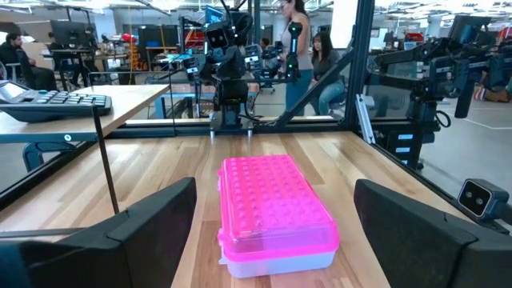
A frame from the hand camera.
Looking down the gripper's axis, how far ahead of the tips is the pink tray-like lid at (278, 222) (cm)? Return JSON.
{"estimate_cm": 13.7}

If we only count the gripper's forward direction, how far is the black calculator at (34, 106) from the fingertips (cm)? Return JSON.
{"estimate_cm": 22.9}

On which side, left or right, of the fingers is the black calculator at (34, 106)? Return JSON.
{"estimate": "left"}

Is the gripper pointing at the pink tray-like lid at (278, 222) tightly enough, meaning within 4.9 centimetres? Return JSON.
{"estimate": false}

